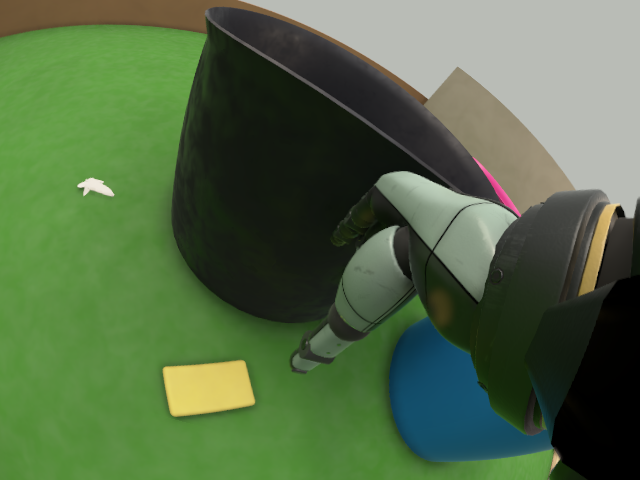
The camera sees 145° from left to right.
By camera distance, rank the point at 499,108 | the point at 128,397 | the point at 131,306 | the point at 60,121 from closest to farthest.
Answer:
the point at 128,397, the point at 131,306, the point at 60,121, the point at 499,108

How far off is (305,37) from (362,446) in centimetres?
89.7

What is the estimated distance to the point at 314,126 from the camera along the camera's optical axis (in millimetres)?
179

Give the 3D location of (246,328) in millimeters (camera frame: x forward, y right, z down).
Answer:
(422, -132, 158)

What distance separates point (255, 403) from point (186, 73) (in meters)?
1.190

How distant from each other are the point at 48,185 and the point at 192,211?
1.364 feet

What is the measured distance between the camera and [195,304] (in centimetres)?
39.6

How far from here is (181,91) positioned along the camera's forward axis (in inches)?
28.67

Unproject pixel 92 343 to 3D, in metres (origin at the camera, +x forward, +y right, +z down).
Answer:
(0.256, -0.351, 0.160)

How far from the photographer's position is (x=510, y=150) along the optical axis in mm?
2288

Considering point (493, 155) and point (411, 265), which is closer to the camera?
point (411, 265)

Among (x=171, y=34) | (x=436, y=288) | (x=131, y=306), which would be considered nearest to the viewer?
(x=436, y=288)

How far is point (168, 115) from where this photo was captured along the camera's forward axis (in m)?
0.624

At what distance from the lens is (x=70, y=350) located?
225 millimetres

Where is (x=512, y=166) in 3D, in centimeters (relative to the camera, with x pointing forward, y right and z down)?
(230.9, 227.6, -86.9)

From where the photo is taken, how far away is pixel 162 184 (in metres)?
0.490

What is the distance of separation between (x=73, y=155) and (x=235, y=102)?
0.553m

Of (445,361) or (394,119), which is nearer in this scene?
(445,361)

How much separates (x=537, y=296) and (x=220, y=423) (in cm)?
42.9

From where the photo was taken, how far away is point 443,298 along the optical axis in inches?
2.45

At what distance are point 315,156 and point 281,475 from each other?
18.27 inches

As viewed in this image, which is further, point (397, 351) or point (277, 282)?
point (397, 351)

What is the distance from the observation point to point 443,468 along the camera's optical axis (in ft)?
1.323
